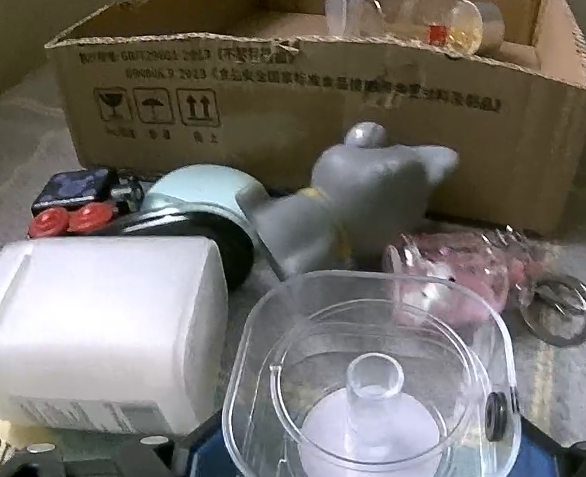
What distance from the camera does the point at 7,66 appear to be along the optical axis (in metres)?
0.451

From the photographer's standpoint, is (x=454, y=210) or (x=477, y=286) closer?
(x=477, y=286)

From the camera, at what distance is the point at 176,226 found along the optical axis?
180 mm

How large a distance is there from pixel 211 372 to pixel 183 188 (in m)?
0.098

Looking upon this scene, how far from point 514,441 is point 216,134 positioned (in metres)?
0.179

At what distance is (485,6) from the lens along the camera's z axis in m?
0.308

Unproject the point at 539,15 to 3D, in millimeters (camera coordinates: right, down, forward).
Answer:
(184, -181, 352)

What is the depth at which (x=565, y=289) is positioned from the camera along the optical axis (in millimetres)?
189

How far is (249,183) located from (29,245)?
9.4 centimetres

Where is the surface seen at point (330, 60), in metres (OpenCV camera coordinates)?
(0.013, -0.068, 0.191)

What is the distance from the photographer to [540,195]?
197mm

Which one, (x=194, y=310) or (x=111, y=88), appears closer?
(x=194, y=310)

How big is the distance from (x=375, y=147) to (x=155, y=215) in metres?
0.082

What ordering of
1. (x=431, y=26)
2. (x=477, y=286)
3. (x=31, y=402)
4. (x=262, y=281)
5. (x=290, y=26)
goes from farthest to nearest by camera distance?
1. (x=290, y=26)
2. (x=431, y=26)
3. (x=262, y=281)
4. (x=477, y=286)
5. (x=31, y=402)

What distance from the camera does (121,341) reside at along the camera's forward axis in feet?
0.451

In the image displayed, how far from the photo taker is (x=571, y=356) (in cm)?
16.5

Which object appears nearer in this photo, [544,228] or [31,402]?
[31,402]

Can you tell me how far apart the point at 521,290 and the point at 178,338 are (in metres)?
0.117

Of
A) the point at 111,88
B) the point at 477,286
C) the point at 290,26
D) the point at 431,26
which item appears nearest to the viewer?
the point at 477,286

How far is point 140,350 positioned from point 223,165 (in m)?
0.124

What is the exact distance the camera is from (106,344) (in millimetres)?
137

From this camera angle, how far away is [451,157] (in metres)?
0.172

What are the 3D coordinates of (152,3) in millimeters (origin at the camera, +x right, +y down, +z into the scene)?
(-92, -147, 297)
